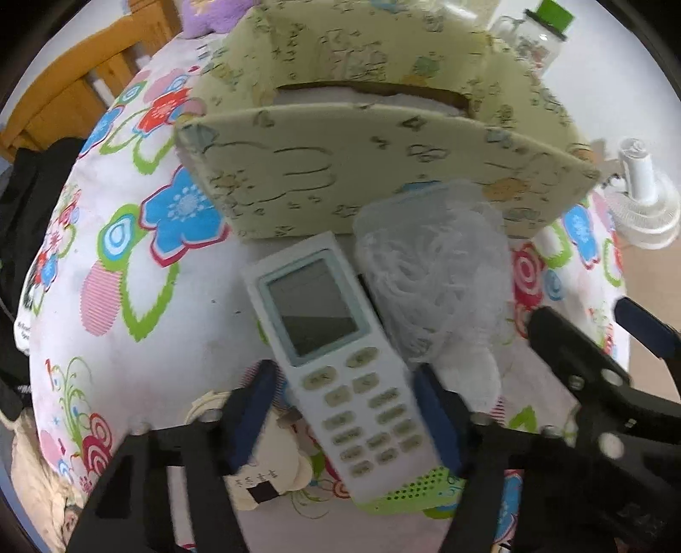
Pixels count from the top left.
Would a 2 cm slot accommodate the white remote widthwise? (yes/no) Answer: No.
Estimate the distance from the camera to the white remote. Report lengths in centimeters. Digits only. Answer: 10
